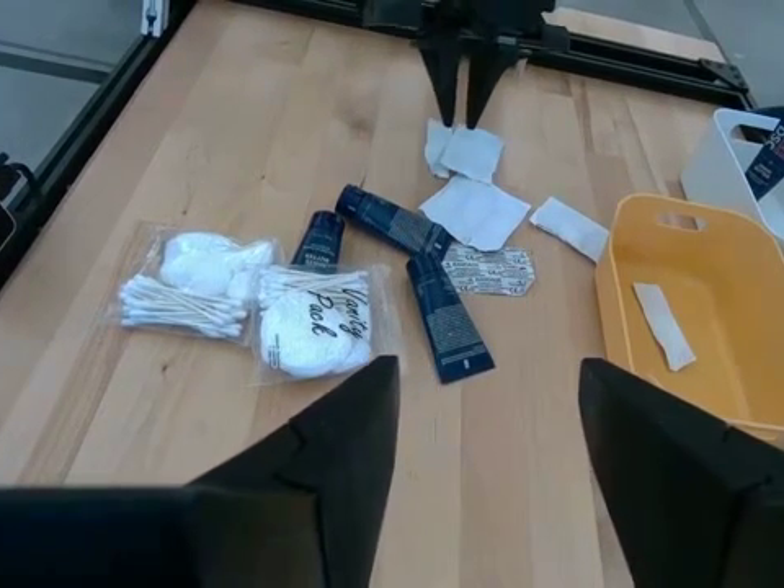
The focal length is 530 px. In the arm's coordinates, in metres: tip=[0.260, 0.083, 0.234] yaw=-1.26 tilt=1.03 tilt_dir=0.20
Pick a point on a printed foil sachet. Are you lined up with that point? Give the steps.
Printed foil sachet: at (490, 271)
Spot straight below the gripper: below the image
Gap right in the image ≈ 0.075 m
Gap up in the image ≈ 0.246 m
Image right, in the arm's axes = (cos(yaw), sin(yaw)) = (cos(-1.26), sin(-1.26)) = (0.306, -0.952)
Image up, in the arm's axes = (-sin(yaw), cos(yaw)) = (0.952, 0.306)
Move = gap right × image right + gap up × image up = 0.075 × (0.306, -0.952) + 0.246 × (0.952, 0.306) = (0.257, 0.004) m
New position = tip + move = (0.260, 0.083) + (0.257, 0.004) = (0.517, 0.087) m
Length of the move = √(0.257² + 0.004²) = 0.257 m
Lined up (within 0.02 m)? 0.257 ≥ 0.02, so no
